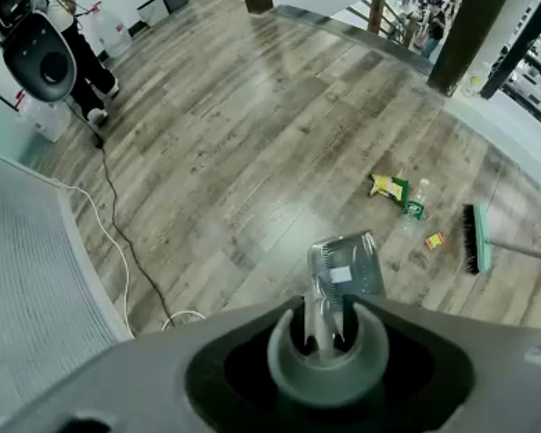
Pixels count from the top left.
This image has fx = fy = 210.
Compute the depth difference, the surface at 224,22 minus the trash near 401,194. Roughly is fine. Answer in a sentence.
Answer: The depth offset of the surface at 224,22 relative to the trash near 401,194 is 560 millimeters.
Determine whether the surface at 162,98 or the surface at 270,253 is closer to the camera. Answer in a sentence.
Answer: The surface at 162,98 and the surface at 270,253 differ in depth, and the closer of them is the surface at 270,253.
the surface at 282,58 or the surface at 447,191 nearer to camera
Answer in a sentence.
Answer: Between the surface at 447,191 and the surface at 282,58, the nearer to the camera turns out to be the surface at 447,191.
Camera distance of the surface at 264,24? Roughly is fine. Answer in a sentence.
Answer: Along the camera's viewing axis, the surface at 264,24 is 1129 millimeters out.
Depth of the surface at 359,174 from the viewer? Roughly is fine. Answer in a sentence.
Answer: The camera is separated from the surface at 359,174 by 751 millimeters.
